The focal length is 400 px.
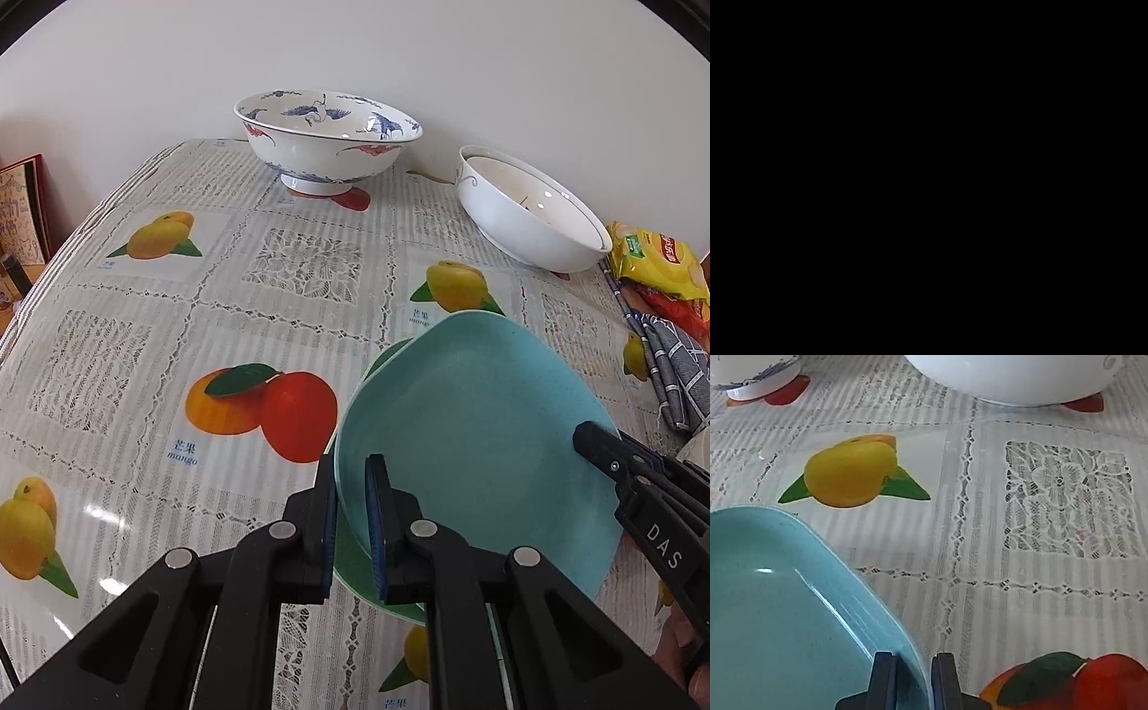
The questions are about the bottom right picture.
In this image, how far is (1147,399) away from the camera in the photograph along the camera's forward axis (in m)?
0.282

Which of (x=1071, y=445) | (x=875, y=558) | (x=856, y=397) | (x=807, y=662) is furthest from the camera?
(x=856, y=397)

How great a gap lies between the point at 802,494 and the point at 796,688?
0.433 ft

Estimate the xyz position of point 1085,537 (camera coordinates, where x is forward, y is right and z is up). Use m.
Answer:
(0.201, 0.083, -0.002)

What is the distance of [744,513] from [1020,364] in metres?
0.168

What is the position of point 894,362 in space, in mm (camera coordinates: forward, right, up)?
(333, -30, 153)

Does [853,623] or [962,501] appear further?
[962,501]

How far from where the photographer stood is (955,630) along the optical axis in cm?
17.5

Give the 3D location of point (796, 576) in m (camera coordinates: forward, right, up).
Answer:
(0.153, -0.053, -0.017)

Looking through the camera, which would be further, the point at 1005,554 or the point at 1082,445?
the point at 1082,445

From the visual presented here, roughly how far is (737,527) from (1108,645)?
17.0cm

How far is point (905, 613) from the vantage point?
181 mm

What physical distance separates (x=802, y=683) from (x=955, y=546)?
10.5 cm

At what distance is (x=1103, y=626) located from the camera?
16.9 centimetres

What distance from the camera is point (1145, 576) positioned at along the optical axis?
0.183 metres

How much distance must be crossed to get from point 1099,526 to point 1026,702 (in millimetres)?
106

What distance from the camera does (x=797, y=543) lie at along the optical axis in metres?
0.149

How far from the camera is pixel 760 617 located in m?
0.144

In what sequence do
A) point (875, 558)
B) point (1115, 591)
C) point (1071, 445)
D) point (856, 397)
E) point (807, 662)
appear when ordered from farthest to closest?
point (856, 397) > point (1071, 445) > point (875, 558) > point (1115, 591) > point (807, 662)

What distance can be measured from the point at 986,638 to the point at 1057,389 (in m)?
0.160

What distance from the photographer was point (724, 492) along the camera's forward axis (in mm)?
243

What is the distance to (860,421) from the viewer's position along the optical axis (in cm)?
27.5
